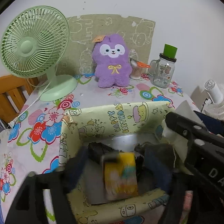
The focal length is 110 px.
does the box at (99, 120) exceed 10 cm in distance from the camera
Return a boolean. true
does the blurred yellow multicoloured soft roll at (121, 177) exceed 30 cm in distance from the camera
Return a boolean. false
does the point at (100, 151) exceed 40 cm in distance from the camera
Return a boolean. false
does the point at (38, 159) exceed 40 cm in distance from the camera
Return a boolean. false
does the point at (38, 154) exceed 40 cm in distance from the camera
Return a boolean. false
